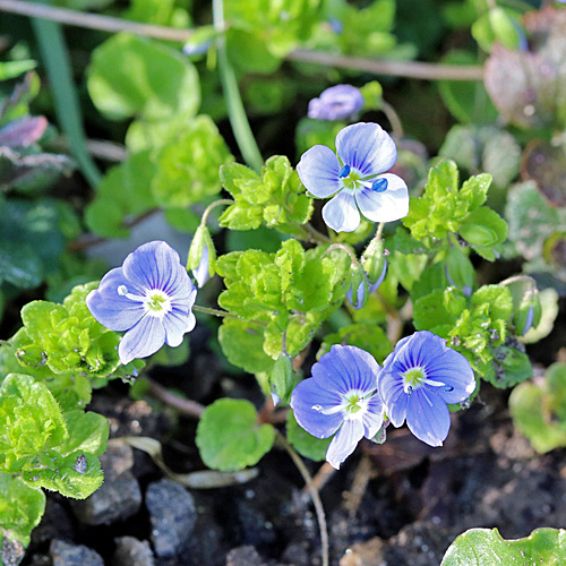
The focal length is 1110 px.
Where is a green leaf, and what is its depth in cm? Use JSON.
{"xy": [142, 79], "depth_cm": 13.3}
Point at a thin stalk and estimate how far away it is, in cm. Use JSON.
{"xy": [65, 94], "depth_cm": 13.2}
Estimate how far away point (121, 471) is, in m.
0.102
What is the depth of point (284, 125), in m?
0.142
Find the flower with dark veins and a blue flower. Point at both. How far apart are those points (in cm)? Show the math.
Flower with dark veins: pixel (340, 401), depth ~ 9.2 cm
Blue flower: pixel (145, 301), depth ~ 9.1 cm
Difference in the image plane ~ 1.8 cm
Depth difference = 9.2 - 9.1 = 0.1 cm
Distance = sqrt(difference in the image plane**2 + depth difference**2) = sqrt(1.8**2 + 0.1**2) = 1.8 cm
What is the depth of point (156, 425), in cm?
10.8
